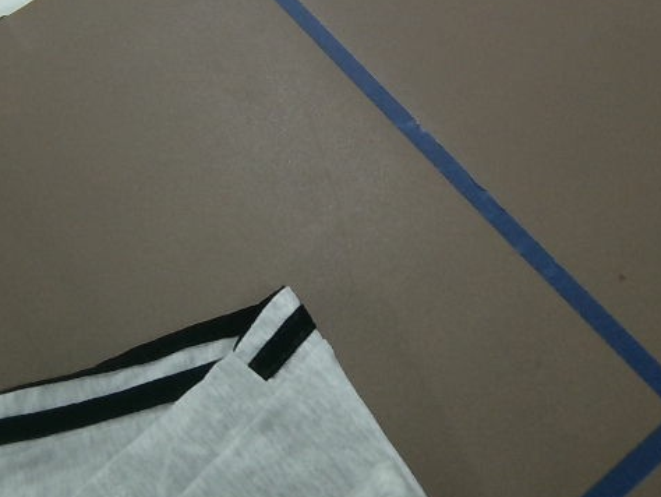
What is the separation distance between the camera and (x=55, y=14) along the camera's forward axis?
1.280 ft

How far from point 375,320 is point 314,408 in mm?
49

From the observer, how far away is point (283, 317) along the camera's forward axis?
286 mm

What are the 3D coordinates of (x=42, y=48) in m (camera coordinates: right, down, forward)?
(-0.173, -0.120, 0.382)

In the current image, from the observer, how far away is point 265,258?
1.026 ft

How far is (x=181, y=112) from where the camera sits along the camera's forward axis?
1.155 feet

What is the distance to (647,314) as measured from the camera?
28.1cm

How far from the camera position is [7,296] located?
0.324 meters

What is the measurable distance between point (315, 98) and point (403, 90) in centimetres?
4.7

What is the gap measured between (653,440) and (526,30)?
0.212 metres

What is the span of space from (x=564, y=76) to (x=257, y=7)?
0.581 ft

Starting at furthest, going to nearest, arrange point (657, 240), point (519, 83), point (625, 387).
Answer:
point (519, 83) → point (657, 240) → point (625, 387)

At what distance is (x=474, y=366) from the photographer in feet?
0.930

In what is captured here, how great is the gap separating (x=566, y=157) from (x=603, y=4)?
0.318ft

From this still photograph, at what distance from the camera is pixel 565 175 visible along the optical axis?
0.309 metres

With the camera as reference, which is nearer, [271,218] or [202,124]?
[271,218]

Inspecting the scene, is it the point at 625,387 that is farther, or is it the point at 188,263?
the point at 188,263

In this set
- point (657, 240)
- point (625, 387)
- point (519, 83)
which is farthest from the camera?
point (519, 83)

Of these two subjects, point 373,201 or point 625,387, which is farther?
point 373,201

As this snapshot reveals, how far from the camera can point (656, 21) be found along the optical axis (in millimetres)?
333

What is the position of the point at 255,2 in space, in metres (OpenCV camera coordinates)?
(-0.044, -0.145, 0.374)

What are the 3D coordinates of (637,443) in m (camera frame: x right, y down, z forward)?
(0.124, 0.079, 0.264)

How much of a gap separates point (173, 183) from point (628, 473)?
247mm
